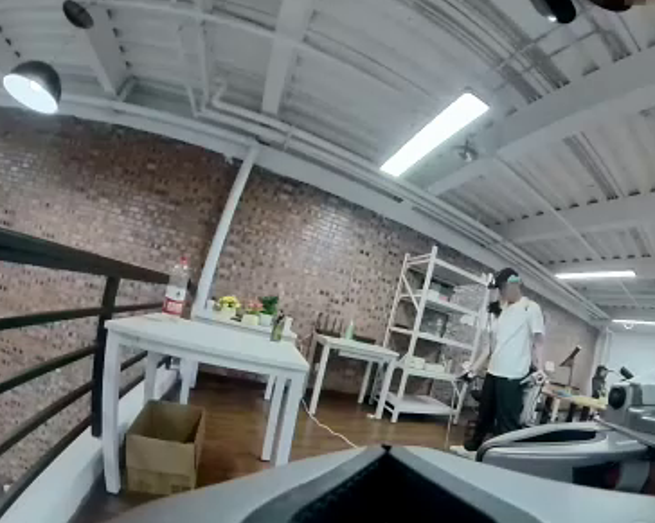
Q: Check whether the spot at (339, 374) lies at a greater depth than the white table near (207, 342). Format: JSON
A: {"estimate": true}
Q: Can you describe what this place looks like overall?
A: It is a spacious indoor room with an exposed, light-painted ceiling, bright lamps and a wooden-looking floor. White tables and a white shelving unit stand along one side, and a person wearing a cap stands near the shelves. Part of some pale equipment is visible in the foreground.
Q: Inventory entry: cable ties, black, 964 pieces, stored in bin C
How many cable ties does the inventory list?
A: 964 pieces
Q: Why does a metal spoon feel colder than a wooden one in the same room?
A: Metal conducts heat away from your hand faster than wood does.
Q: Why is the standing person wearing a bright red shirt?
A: The shirt is actually white, not red.
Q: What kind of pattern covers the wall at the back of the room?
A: Brickwork in mixed brown tones
